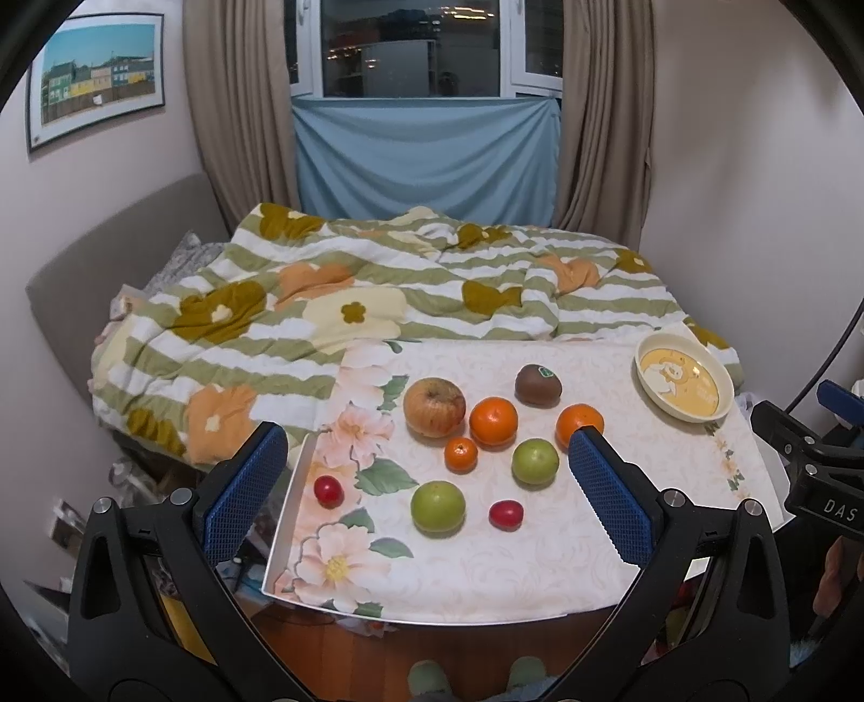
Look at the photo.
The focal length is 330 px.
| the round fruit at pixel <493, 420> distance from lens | 14.1 in |
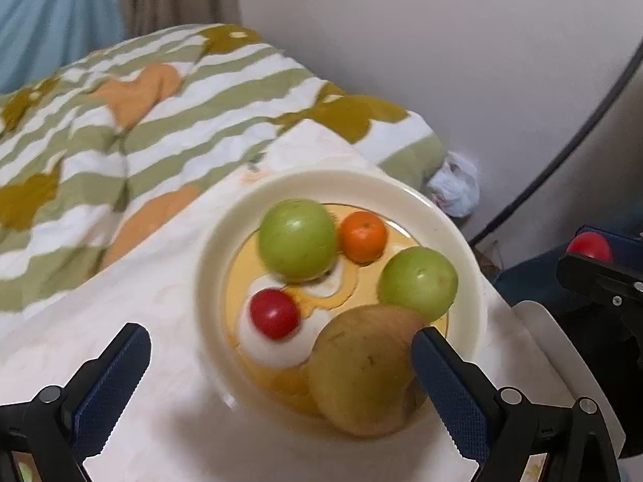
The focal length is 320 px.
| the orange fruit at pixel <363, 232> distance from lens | 8.3 in |
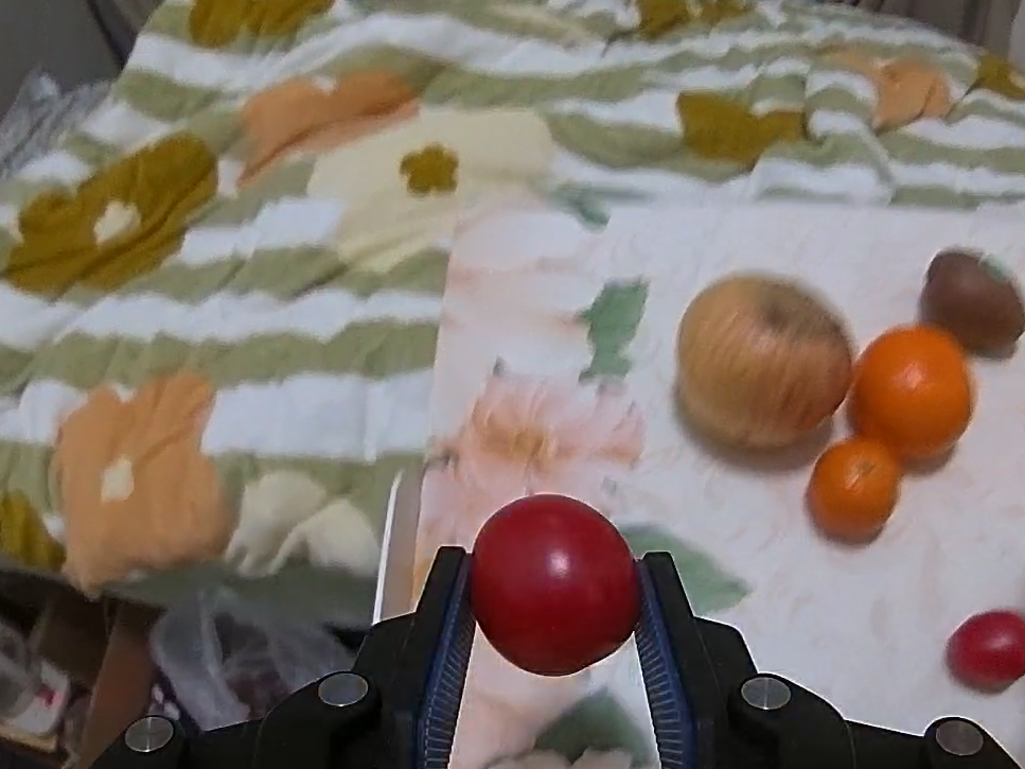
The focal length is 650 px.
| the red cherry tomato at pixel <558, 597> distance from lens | 4.0 in |
